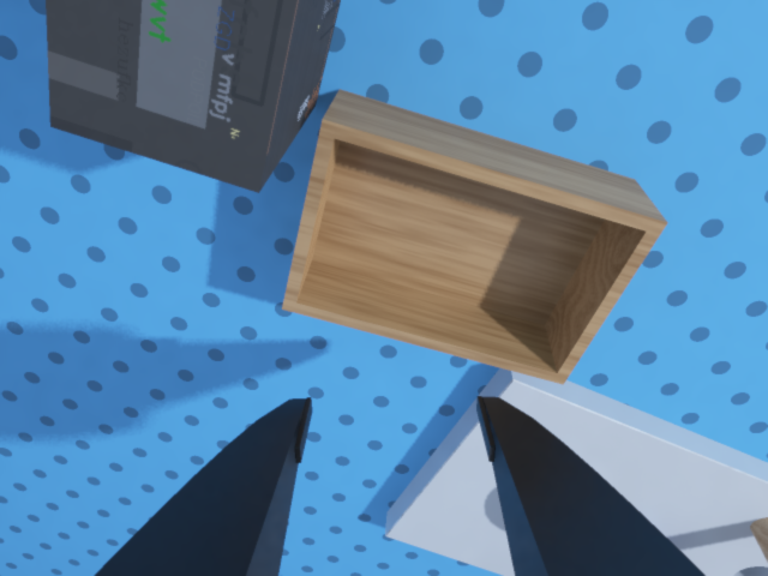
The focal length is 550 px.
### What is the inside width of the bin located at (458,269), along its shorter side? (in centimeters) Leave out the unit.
6

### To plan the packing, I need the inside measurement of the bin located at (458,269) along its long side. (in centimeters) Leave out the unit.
9

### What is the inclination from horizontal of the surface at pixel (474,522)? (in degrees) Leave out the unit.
0

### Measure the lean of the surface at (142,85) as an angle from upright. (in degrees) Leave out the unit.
90

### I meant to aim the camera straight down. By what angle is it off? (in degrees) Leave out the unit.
34

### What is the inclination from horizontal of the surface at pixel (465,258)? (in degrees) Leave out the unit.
0

